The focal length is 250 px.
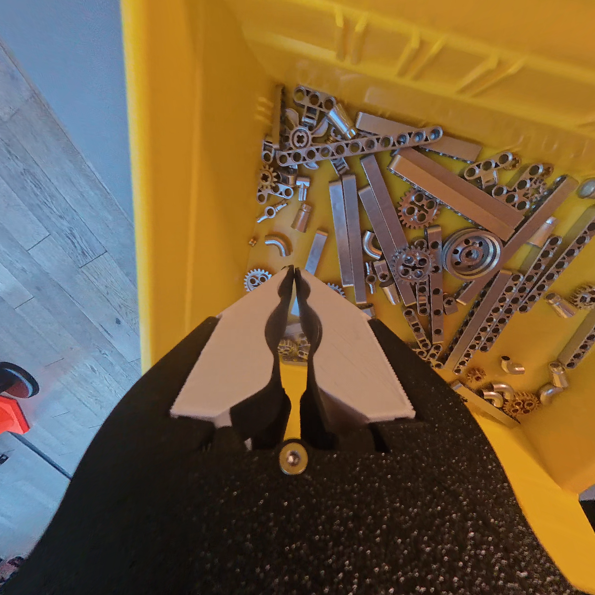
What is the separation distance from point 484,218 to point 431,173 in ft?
0.137

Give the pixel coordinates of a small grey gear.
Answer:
[255, 279]

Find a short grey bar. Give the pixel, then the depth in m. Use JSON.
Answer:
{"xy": [316, 251], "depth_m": 0.175}

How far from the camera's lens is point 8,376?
137.2 cm

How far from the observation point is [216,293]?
0.154m

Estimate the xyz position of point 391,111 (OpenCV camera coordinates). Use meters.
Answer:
(0.048, -0.096, 0.131)

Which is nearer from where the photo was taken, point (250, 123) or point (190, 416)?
point (190, 416)

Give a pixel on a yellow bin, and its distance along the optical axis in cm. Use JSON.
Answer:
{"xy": [192, 159], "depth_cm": 9.5}

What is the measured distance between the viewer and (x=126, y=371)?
128.5cm

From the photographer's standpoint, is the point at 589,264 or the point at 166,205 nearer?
the point at 166,205

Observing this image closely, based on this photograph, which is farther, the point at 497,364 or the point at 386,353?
the point at 497,364

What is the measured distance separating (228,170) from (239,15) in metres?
0.052

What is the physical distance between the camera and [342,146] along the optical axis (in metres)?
0.144

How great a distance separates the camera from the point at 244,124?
12.2 centimetres

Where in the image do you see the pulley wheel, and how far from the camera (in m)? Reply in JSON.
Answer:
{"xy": [471, 254], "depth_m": 0.156}

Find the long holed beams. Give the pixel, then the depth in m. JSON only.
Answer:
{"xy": [358, 145], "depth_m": 0.140}

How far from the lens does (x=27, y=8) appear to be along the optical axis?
14.4 centimetres

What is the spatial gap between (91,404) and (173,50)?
1.922 meters

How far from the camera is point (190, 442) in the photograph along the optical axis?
0.191ft

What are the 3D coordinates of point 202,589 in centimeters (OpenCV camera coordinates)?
(-1.4, 4.3, 3.7)

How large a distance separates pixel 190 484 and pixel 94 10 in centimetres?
23.3

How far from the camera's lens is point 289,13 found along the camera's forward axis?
0.080 m
